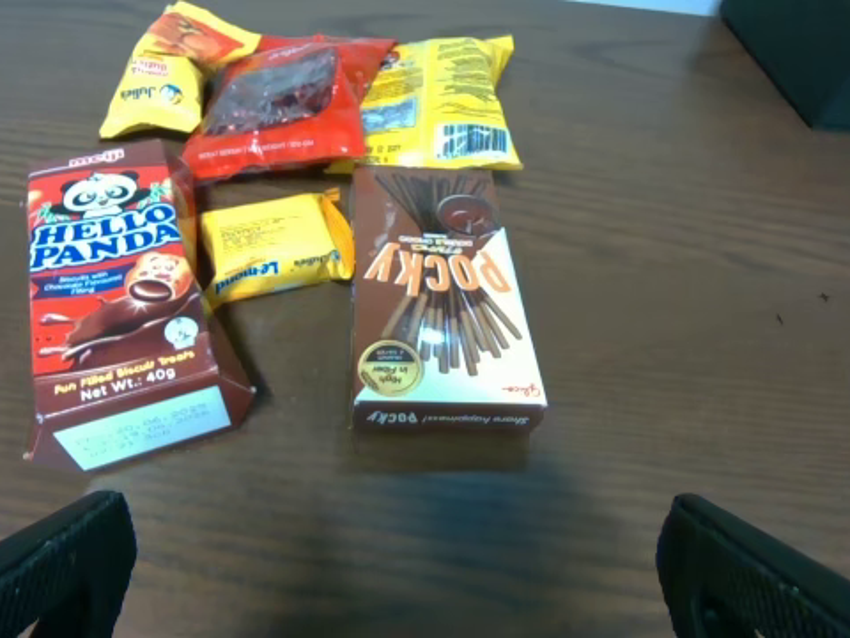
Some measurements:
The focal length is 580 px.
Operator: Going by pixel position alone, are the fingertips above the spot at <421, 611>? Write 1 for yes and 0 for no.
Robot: 1.
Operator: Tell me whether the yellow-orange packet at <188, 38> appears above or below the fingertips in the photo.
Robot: The yellow-orange packet at <188, 38> appears above the fingertips in the photo.
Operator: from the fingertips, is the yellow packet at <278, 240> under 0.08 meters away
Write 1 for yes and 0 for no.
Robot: 0
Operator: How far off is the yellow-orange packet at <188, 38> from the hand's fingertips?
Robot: The Euclidean distance from the gripper fingertips to the yellow-orange packet at <188, 38> is 0.369 meters.
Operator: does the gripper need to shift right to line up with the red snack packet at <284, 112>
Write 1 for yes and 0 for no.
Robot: 0
